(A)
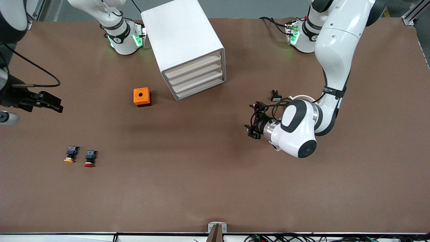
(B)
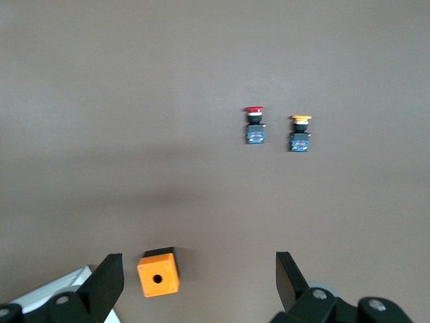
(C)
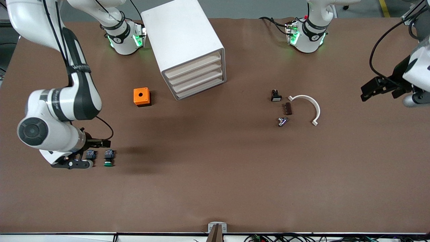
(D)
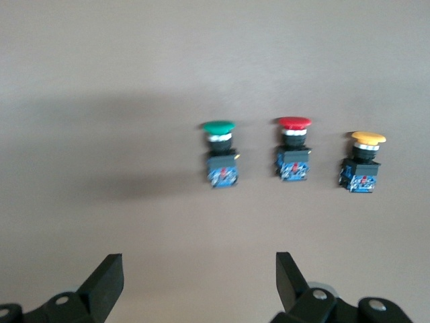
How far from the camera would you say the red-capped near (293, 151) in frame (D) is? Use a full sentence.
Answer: The red-capped near (293, 151) in frame (D) appears at a camera distance of 31.7 cm.
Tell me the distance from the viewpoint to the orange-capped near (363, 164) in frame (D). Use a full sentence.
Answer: Along the camera's viewing axis, the orange-capped near (363, 164) in frame (D) is 33.4 cm out.
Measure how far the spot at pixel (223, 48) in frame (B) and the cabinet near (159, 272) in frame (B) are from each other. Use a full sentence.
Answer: The vector from the spot at pixel (223, 48) in frame (B) to the cabinet near (159, 272) in frame (B) has a length of 49.5 cm.
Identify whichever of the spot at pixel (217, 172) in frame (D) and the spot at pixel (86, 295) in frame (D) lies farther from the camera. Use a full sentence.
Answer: Comparing the spot at pixel (217, 172) in frame (D) with the spot at pixel (86, 295) in frame (D), the object at greater depth is the spot at pixel (217, 172) in frame (D).
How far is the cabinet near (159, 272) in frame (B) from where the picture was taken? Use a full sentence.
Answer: The camera is separated from the cabinet near (159, 272) in frame (B) by 55.6 cm.
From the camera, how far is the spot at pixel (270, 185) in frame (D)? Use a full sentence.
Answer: The distance between the lens and the spot at pixel (270, 185) in frame (D) is 35.6 cm.
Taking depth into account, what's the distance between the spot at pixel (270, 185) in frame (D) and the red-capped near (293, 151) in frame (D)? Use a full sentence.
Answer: The segment joining the spot at pixel (270, 185) in frame (D) and the red-capped near (293, 151) in frame (D) has a length of 6.3 cm.
